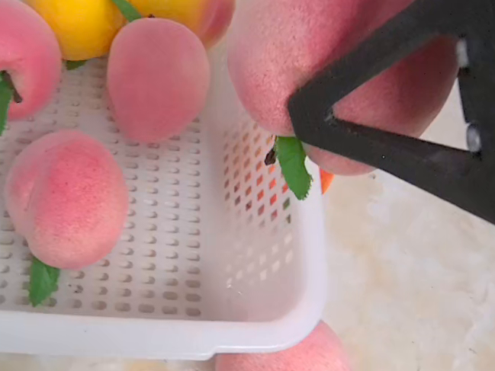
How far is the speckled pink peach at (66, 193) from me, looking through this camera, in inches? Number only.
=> 10.9
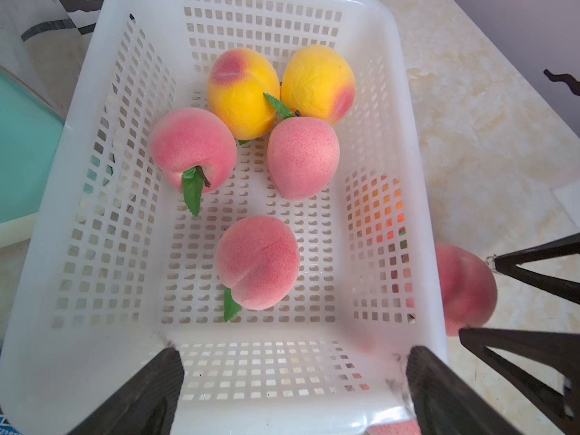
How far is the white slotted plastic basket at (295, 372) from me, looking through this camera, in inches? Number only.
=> 7.2
